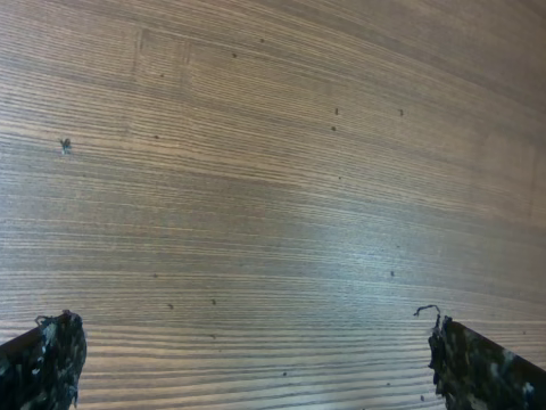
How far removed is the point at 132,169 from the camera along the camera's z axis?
272mm

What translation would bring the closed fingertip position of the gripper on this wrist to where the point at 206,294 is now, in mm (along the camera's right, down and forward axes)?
(-50, 37, 197)

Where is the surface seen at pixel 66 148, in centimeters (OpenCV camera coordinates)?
(-14.4, -3.9, 25.4)

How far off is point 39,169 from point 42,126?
2.9cm

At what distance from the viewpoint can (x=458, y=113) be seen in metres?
0.415

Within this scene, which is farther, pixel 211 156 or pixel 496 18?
pixel 496 18

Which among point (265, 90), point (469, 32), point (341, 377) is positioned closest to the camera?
point (265, 90)

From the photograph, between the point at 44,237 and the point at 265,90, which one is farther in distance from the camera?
the point at 265,90

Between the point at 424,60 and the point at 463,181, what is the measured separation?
0.139 meters

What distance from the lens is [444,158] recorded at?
40.4cm

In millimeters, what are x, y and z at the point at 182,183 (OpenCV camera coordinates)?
(-70, -16, 287)

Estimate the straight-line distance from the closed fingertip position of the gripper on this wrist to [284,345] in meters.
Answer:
0.241

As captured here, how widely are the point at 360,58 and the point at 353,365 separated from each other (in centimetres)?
29.4

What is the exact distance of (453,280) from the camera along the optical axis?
0.405 m

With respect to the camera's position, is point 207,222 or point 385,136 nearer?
point 207,222

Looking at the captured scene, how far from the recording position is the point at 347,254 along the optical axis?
348 millimetres

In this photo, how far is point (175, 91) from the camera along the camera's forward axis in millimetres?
286

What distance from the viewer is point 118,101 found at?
269 millimetres

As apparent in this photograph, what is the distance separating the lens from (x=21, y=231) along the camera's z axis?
24.1 centimetres

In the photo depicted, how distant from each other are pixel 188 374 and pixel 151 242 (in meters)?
0.107

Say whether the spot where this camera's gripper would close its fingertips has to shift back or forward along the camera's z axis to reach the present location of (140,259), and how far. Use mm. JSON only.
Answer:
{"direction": "forward", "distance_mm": 177}

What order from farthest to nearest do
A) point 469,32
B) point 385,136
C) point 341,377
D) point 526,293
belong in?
1. point 526,293
2. point 469,32
3. point 385,136
4. point 341,377

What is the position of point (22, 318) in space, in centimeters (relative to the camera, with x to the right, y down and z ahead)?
(-16.7, 7.6, 24.0)

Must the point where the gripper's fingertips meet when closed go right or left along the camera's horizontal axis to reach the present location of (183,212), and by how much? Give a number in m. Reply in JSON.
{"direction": "left", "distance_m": 0.067}

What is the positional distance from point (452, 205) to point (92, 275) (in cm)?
36.1

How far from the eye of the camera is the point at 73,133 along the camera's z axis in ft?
0.839

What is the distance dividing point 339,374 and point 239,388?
0.322 ft
